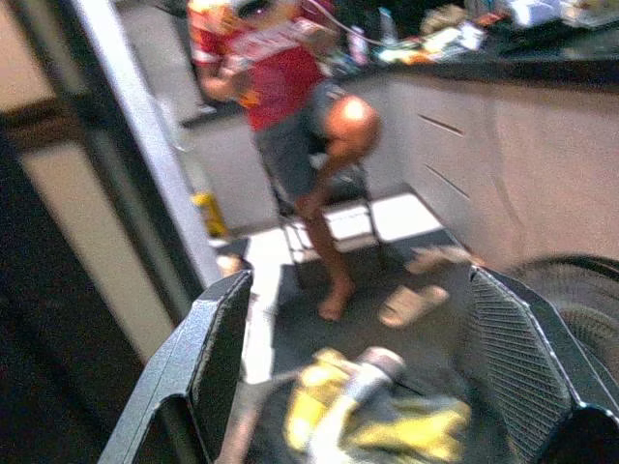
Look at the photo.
- Depth of the spot at x=198, y=50 from the viewer? I need it in cm. A rough figure will do.
- It's 135 centimeters away.
- How far from the spot at x=597, y=414 is the spot at x=219, y=50? I need it in cm. A rough figure will do.
- roughly 147 centimeters
- Which of these is closer to the viewer: the spot at x=219, y=50 or the spot at x=597, y=414?
- The spot at x=597, y=414, it seems.
- What is the distance between the camera and the spot at x=167, y=167? I need it in cm. A rough figure will do.
- Looks like 118 centimeters.
- I need to know which is nearer the camera, the spot at x=141, y=237 or the spot at x=388, y=427.
- Looks like the spot at x=388, y=427.
- What's the distance from my viewpoint to the spot at x=442, y=412? I need it in cm. A rough figure will do.
- About 42 centimeters.
